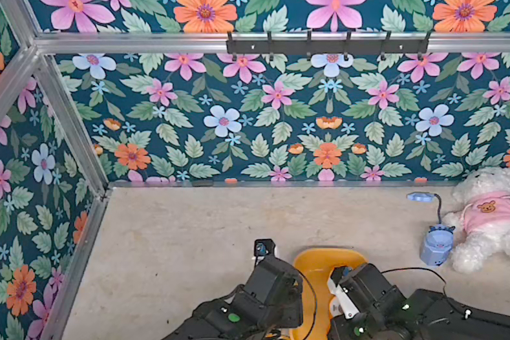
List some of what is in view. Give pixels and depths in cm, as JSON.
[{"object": "white plush bear pink shirt", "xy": [491, 214], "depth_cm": 105.1}, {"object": "black hook rail", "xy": [267, 47], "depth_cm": 93.7}]
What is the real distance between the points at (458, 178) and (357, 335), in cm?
63.8
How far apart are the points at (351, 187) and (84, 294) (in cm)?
68.0
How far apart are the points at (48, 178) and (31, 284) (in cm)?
23.4
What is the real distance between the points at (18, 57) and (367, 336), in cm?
83.7
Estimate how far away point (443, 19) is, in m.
0.929
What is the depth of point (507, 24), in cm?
93.7
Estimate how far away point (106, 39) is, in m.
0.952
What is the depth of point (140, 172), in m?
1.240
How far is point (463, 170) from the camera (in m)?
1.239
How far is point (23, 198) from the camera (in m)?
0.961
